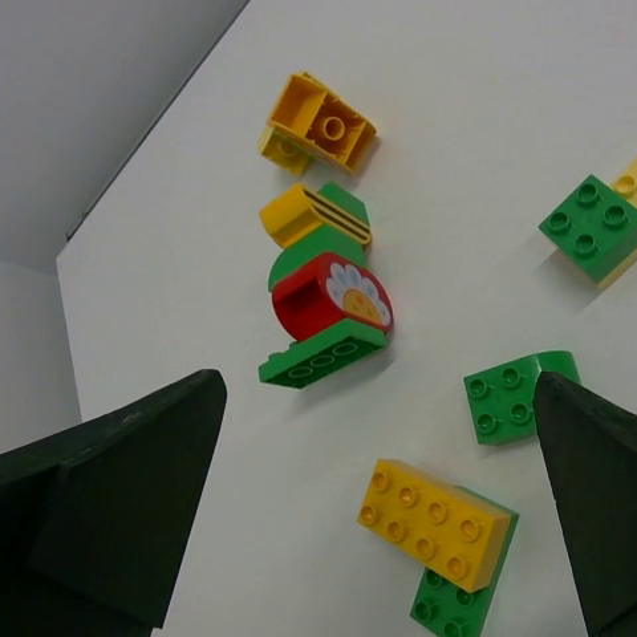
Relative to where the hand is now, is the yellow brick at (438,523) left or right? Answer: Hmm, right.
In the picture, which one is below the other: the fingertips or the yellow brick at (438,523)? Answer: In the picture, the yellow brick at (438,523) is below the fingertips.
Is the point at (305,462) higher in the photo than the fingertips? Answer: No.
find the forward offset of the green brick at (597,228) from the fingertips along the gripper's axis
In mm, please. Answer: Around 83 millimetres forward.
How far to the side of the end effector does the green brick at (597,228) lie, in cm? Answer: My estimate is 8.9 centimetres to the right.
